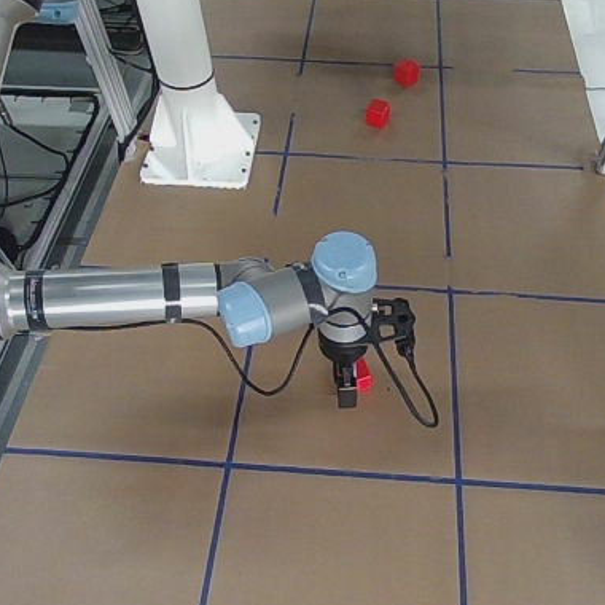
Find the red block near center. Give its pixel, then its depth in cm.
(378, 112), 151.8 cm
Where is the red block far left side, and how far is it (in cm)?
(406, 70), 162.0 cm
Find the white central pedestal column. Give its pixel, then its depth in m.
(196, 139), 1.374 m
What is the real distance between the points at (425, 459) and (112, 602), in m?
0.549
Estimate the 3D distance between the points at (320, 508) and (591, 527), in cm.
44.5
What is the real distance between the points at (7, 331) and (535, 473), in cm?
84.5
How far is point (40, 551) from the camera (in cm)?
94.6
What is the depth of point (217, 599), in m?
0.905
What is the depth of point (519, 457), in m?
1.031
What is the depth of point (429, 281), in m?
1.258
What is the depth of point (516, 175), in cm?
144.6
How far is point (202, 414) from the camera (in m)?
1.080
